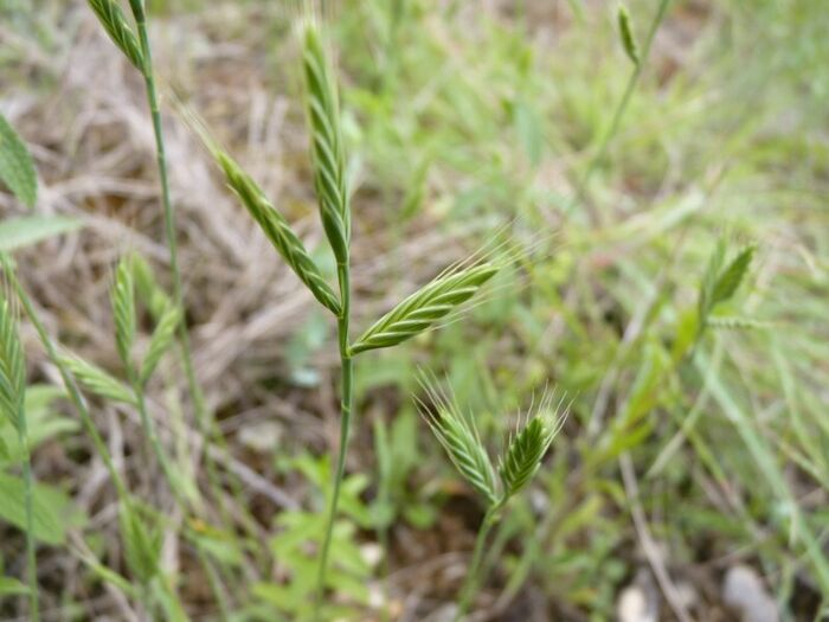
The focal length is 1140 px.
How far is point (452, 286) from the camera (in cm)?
15.2
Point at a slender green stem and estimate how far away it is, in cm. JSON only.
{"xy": [344, 423], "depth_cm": 16.6}
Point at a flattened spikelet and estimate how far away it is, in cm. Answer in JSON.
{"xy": [325, 141], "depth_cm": 13.1}
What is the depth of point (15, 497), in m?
0.195
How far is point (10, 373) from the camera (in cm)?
17.5
